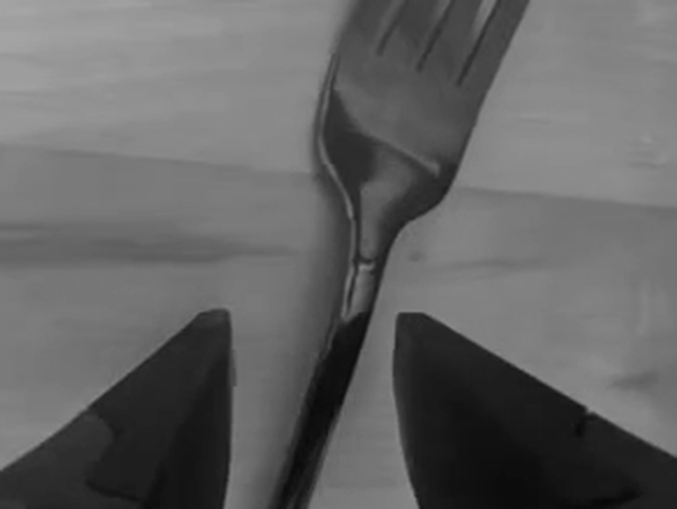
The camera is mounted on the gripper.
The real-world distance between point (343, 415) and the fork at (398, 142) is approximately 4 cm.
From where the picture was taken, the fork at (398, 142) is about 12 cm away.
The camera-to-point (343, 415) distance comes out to 12 cm.
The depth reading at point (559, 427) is 7 cm.
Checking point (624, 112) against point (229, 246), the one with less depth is point (229, 246).
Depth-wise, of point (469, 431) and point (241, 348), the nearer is point (469, 431).
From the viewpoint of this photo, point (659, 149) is 14 cm away.
